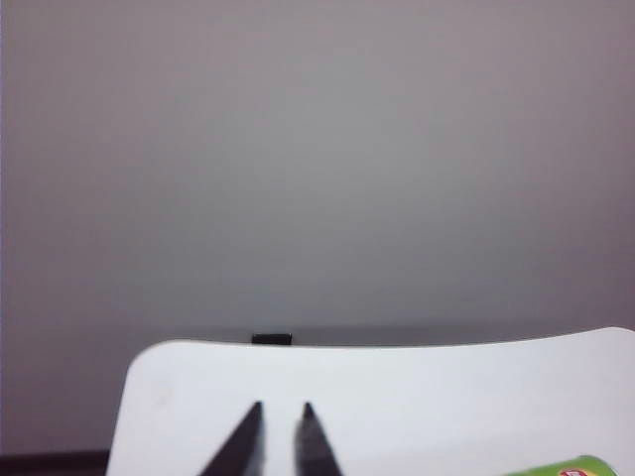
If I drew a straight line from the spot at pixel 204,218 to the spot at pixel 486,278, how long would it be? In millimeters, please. Roughly 625 millimeters.
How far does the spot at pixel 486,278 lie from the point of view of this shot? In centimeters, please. Maybe 101.3 centimeters.
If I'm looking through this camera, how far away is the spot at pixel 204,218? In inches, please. The camera is 32.2 inches from the spot at pixel 204,218.
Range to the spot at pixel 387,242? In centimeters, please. Estimated at 91.7 centimeters.
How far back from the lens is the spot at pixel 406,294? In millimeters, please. Somewhere near 996 millimeters.
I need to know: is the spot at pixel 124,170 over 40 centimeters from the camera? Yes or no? Yes
